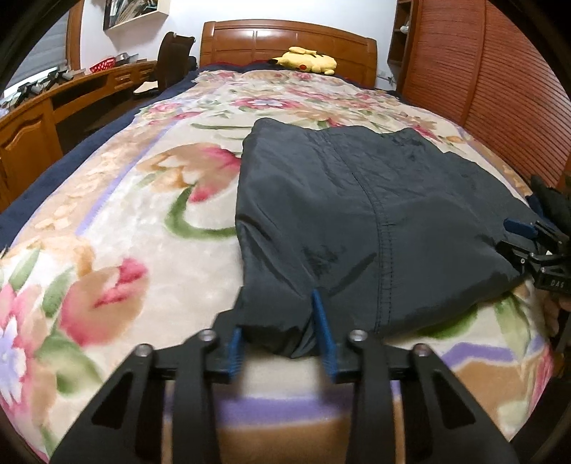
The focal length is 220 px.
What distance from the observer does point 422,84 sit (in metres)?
1.002

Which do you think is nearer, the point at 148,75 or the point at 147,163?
the point at 147,163

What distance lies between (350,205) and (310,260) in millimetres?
47

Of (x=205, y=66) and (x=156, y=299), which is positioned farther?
(x=205, y=66)

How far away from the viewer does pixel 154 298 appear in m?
0.117

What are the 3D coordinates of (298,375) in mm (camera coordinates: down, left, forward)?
(70, -7, 95)

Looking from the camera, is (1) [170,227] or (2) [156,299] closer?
(2) [156,299]

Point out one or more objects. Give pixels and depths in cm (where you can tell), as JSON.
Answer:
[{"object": "yellow plush toy", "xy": [307, 60], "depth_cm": 115.6}, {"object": "wooden headboard", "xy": [285, 39]}, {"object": "dark garment", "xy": [357, 200], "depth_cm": 14.4}, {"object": "bed", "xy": [107, 221], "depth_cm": 16.7}]

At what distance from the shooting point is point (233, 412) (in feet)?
0.244

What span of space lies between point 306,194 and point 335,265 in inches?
2.09

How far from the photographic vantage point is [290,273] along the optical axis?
12.1cm

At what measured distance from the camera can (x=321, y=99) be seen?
695 mm

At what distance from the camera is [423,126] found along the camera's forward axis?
2.107 ft

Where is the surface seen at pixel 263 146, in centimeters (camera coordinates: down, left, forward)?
(-8.9, 2.0, 20.4)

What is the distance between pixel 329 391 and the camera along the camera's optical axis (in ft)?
0.290

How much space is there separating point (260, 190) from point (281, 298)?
0.258 ft

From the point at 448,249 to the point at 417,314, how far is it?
5.0 cm

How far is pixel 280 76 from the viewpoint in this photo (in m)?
1.110
